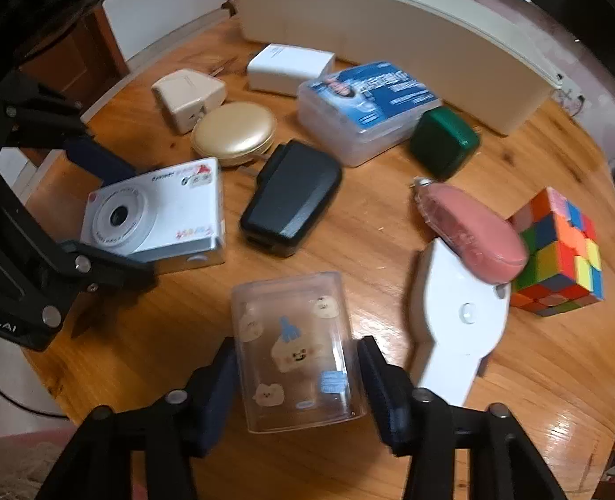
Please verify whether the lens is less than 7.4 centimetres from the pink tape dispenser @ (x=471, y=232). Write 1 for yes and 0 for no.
0
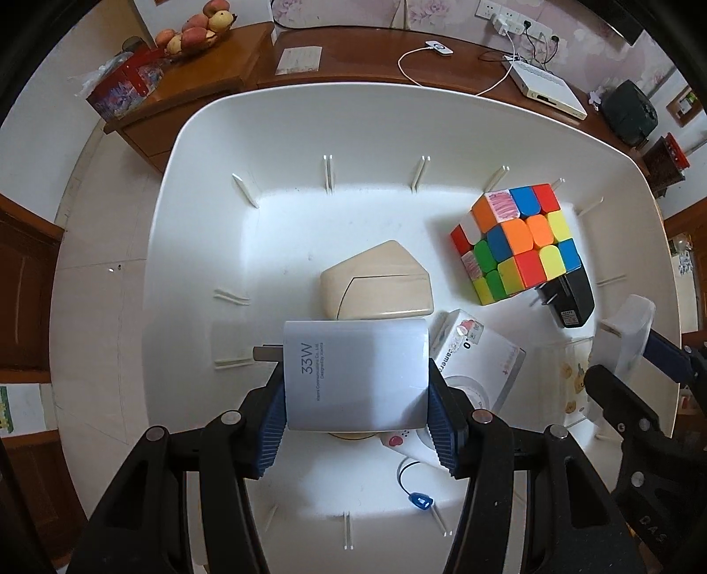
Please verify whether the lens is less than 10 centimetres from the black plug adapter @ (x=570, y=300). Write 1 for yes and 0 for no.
0
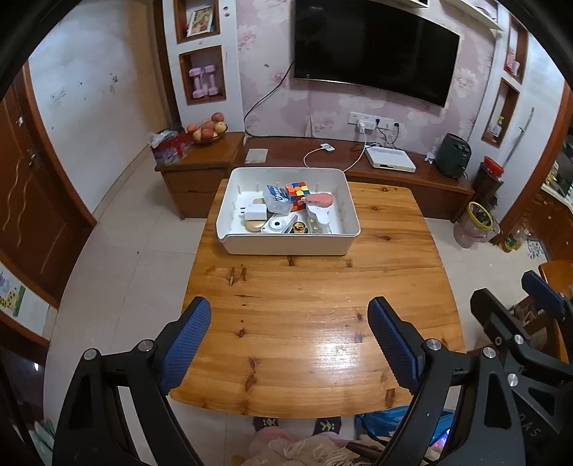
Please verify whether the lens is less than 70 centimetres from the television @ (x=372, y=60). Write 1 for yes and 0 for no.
0
